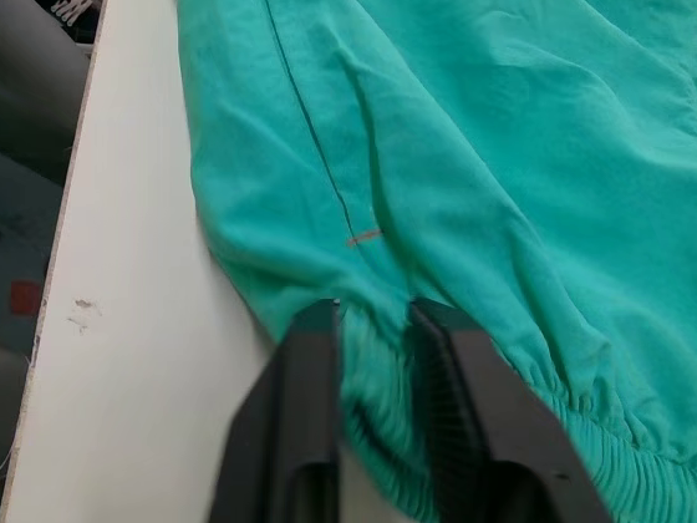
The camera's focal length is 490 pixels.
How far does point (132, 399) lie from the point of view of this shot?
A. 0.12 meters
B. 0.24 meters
A.

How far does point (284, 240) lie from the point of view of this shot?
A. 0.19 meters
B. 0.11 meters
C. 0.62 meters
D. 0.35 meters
B.

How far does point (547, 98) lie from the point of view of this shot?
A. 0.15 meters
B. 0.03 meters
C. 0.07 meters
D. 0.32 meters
A.

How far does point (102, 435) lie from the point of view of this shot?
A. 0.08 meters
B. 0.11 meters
B.

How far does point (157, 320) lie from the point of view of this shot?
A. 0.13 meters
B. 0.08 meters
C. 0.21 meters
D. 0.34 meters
A.

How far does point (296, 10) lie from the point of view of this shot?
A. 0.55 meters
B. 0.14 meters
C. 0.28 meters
B.

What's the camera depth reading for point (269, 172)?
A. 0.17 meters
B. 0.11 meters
B.

